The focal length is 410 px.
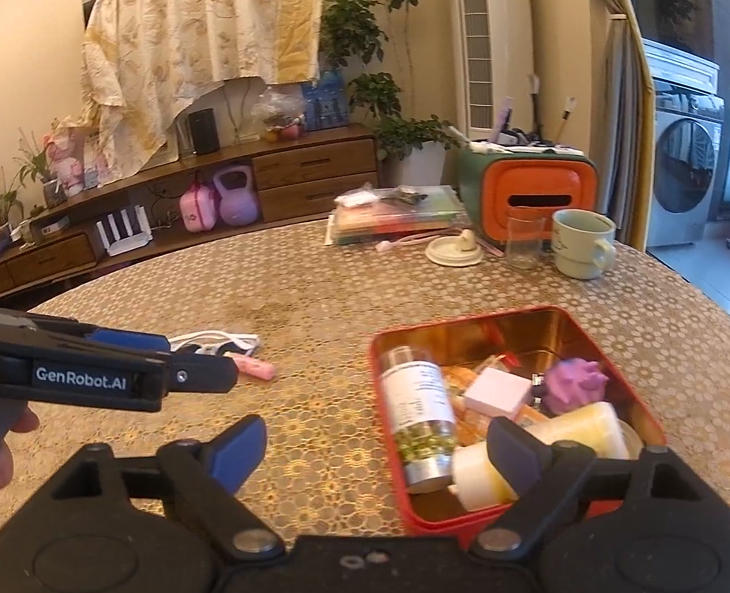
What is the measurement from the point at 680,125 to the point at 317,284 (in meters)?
1.879

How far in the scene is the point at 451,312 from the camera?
474mm

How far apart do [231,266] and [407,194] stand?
30.5cm

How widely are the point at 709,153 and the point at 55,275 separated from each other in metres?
3.288

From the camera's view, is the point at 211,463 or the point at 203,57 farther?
the point at 203,57

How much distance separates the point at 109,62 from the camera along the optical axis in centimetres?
139.6

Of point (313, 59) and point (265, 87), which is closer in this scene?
point (313, 59)

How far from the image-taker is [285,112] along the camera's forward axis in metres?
1.623

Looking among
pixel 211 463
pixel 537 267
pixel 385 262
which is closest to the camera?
pixel 211 463

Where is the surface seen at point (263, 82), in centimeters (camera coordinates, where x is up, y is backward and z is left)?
(100.2, -170.6, 47.5)

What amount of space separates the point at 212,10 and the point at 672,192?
7.351ft

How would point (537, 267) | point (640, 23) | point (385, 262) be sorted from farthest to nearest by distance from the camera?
1. point (640, 23)
2. point (385, 262)
3. point (537, 267)

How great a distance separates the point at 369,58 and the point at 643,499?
1.902 metres

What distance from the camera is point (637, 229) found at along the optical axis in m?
1.334

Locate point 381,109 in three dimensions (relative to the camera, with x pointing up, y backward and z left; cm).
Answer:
(84.7, -173.9, -7.0)

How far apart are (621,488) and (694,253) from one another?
2.358 meters

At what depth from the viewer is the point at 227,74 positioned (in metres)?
1.565

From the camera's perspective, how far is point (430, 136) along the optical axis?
1.673 metres

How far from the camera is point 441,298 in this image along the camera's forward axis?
0.505 m

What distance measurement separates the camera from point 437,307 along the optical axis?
0.489m

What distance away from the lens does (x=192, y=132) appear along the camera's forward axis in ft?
5.662

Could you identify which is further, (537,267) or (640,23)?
(640,23)

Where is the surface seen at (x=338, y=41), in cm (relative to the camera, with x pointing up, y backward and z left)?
(109.5, -153.1, 12.1)
